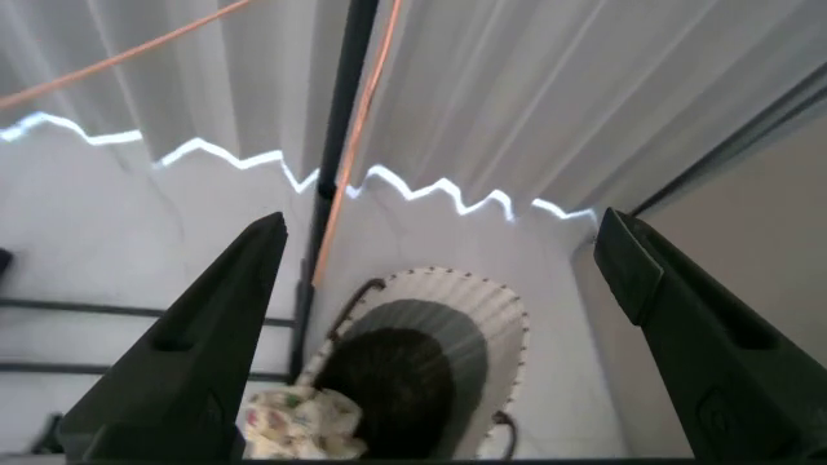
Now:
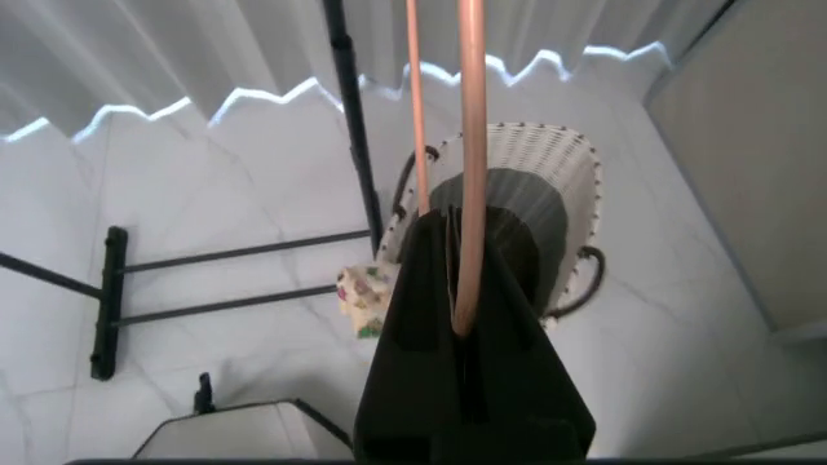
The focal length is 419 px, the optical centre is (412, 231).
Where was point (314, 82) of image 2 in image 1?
[278, 156]
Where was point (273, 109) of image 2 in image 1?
[228, 170]
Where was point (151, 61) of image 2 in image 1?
[115, 90]
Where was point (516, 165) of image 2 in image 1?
[453, 304]
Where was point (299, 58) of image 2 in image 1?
[270, 133]
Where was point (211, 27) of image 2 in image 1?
[192, 81]
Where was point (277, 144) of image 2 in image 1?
[221, 205]
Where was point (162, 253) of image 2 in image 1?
[48, 292]
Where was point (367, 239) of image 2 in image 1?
[287, 331]
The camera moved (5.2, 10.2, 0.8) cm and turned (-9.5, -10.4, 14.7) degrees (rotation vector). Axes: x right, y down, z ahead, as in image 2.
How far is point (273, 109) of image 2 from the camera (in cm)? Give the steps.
Match in image 1: (228, 170)
Lens distortion: small
With the camera's turn undone = (228, 170) rotated by (9.5, 10.4, -14.7) degrees = (291, 142)
Disparity in y = 142 - 109 = 33 px
Pixels from centre = 142 - 231 = -89 px
Depth = (focal length * move down - pixels from centre * move ahead) / disparity = (419 * 10.2 - (-89) * 0.8) / 33 = (4273.8 - (-71.2)) / 33 = 4345 / 33 = 131.7 cm
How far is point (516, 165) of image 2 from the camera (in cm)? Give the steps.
Match in image 1: (453, 304)
Lens distortion: small
With the camera's turn undone = (453, 304) rotated by (9.5, 10.4, -14.7) degrees = (539, 213)
Disparity in y = 213 - 165 = 48 px
Pixels from centre = 213 - 231 = -18 px
Depth = (focal length * move down - pixels from centre * move ahead) / disparity = (419 * 10.2 - (-18) * 0.8) / 48 = (4273.8 - (-14.4)) / 48 = 4288.2 / 48 = 89.3 cm
